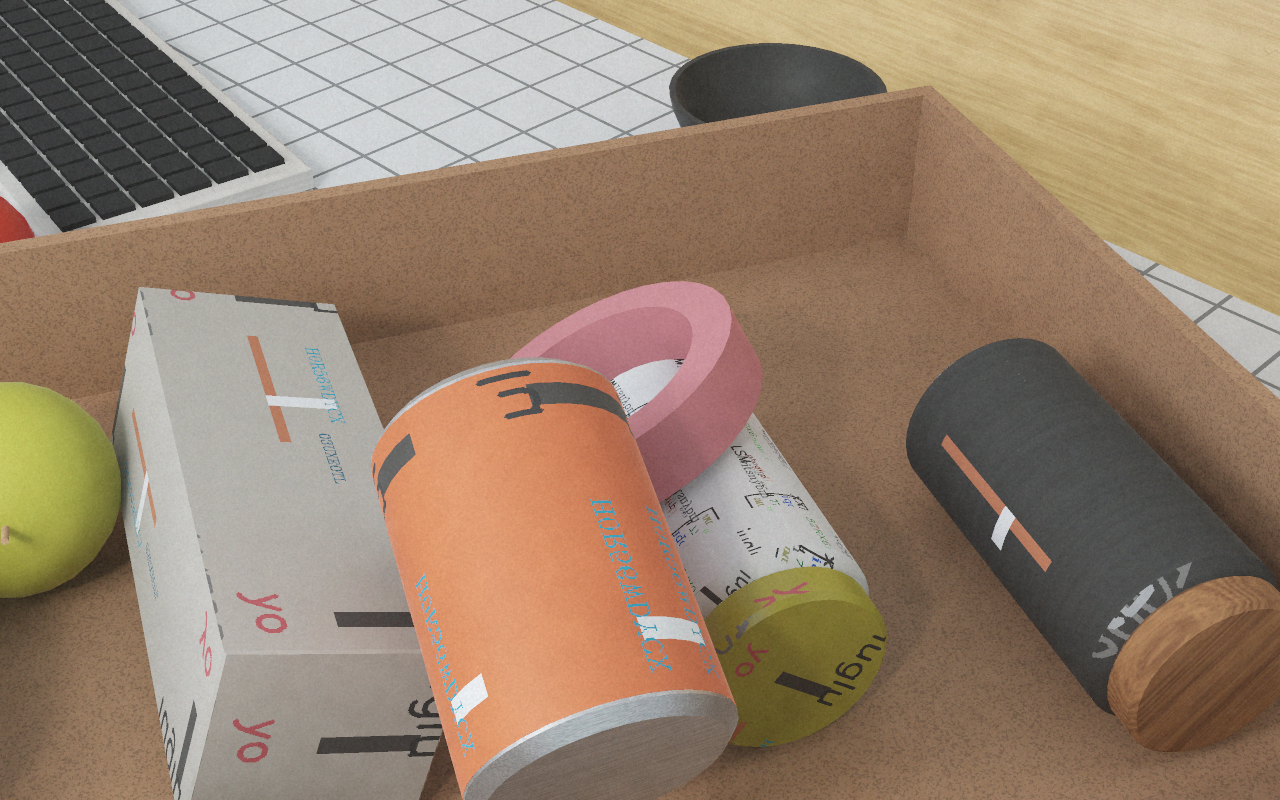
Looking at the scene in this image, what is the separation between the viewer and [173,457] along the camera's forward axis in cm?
52.3

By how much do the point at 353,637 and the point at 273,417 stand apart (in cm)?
10.7

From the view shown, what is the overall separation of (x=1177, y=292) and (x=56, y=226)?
509mm

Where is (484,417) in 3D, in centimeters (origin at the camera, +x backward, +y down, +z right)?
(-44.7, 0.5, -4.1)

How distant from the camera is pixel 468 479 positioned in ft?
1.442

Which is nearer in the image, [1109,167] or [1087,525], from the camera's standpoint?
[1087,525]

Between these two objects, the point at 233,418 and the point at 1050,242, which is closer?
the point at 233,418

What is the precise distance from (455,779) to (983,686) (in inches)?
6.94

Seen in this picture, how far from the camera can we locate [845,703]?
0.533 meters

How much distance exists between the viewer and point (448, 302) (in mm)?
722

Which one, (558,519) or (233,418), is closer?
(558,519)

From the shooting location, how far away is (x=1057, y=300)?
0.674m

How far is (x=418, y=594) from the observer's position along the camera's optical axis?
0.444 meters

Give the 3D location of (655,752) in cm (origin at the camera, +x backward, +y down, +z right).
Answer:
(-43.0, 9.0, 0.4)

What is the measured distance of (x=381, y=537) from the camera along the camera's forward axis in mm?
514

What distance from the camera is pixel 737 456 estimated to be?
0.547m

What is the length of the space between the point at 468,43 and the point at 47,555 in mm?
485
